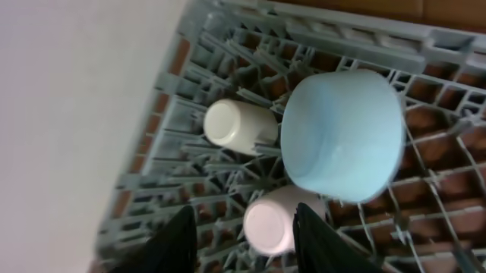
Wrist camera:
- How far away does the white cup located at [231, 123] sit from the point where this was shot? Reply in plain English.
- Its depth is about 11.5 in.
- Which is the more distant of the pink cup located at [274, 223] and the light-blue dish located at [342, 136]? Reply in plain English.
- the pink cup
- The light-blue dish located at [342, 136] less wide than 3 in? (yes/no)
- no
